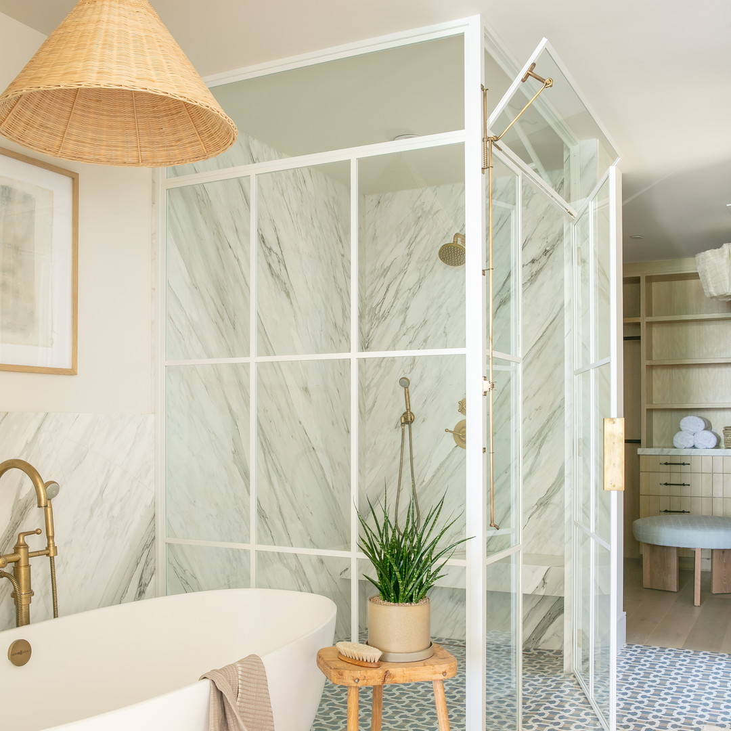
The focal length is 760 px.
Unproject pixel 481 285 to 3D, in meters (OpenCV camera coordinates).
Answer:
(0.39, -0.27, 2.58)

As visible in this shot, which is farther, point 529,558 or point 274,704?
point 529,558

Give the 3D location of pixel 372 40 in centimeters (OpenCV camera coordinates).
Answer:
(3, -119, 278)

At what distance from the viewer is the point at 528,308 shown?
11.6 feet

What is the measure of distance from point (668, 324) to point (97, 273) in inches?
221

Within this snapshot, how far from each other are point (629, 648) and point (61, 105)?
3793 mm

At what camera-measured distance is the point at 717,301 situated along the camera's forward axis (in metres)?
6.71

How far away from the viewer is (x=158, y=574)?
310 cm

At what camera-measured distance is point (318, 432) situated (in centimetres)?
280

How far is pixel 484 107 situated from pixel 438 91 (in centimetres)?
18

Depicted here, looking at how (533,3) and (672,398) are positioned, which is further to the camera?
(672,398)

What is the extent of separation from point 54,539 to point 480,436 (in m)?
1.45

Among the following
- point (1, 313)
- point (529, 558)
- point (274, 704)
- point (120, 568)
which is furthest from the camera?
point (529, 558)

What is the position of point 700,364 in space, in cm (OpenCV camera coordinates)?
(302, -1, 685)

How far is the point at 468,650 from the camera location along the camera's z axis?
251 cm

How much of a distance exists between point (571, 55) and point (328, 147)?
1.02 metres

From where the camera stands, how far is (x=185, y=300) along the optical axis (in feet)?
10.2

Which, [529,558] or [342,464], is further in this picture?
[529,558]

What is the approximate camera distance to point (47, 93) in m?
1.79

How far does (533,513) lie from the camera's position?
12.1 ft

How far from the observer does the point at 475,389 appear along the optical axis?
2559mm

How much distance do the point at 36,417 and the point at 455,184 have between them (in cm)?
163

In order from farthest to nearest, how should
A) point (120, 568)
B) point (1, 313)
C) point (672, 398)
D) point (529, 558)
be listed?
point (672, 398)
point (529, 558)
point (120, 568)
point (1, 313)
